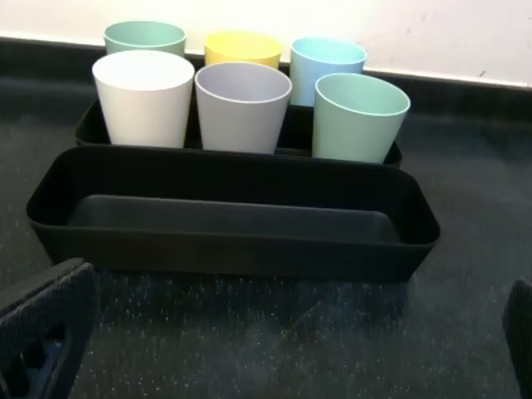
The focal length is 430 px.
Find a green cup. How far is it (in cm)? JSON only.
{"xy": [348, 114], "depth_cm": 31.9}
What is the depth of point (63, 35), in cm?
46.5
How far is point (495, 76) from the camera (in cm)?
51.3
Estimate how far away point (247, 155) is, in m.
0.321
